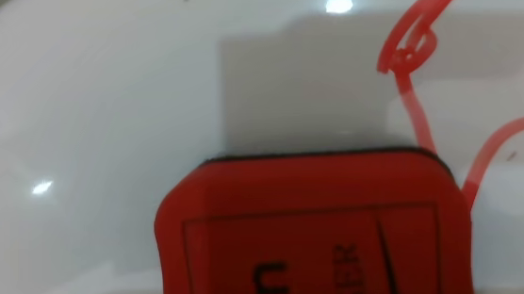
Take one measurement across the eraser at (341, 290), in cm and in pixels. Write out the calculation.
True span ≈ 5.4 cm
Endpoints: (164, 290), (473, 290)
Apparent span = 473 - 164 = 309 px
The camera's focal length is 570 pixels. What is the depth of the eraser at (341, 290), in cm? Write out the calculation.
Distance = focal length · true span / apparent span = 570 · 5.4 / 309 = 10.0 cm
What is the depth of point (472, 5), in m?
0.104
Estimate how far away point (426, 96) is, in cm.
10.8
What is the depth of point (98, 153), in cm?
11.1
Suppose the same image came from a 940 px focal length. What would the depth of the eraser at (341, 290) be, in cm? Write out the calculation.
Distance = focal length · true span / apparent span = 940 · 5.4 / 309 = 16.4 cm
